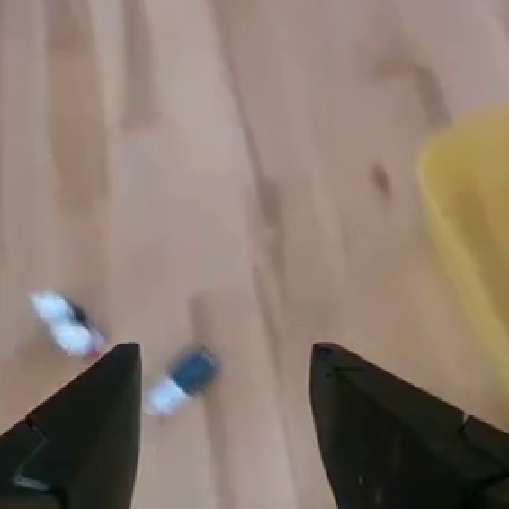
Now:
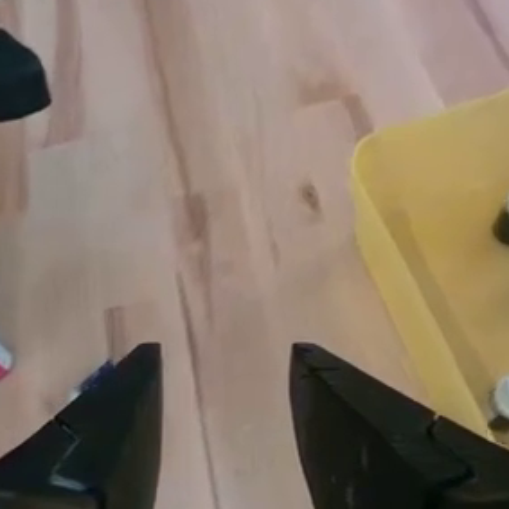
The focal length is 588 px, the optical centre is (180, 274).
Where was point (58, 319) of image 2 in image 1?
[146, 305]
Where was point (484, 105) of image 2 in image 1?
out of view
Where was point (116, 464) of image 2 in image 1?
on the gripper
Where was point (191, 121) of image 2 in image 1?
[261, 103]
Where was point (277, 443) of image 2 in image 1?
hidden
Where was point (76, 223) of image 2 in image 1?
[156, 212]
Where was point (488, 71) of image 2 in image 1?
out of view
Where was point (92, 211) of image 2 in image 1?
[170, 199]
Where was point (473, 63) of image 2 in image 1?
out of view
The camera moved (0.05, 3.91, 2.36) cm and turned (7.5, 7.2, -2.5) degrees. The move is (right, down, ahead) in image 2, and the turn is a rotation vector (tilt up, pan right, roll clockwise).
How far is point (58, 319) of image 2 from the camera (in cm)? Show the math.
Match in image 1: (146, 305)
Lens distortion: small
Corrected for the turn = (146, 305) rotated by (-7.5, -7.2, 2.5) degrees = (67, 381)
Parallax in y = 381 - 319 = 62 px
Pixels from centre = 381 - 274 = 107 px
Depth = (focal length * move down - pixels from centre * move ahead) / parallax = (588 * 3.91 - 107 * 2.36) / 62 = (2299.08 - 252.52) / 62 = 2046.56 / 62 = 33.0 cm
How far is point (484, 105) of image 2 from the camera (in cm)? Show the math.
Match in image 1: out of view, so can't triangulate
Estimated depth ~ 26.7 cm
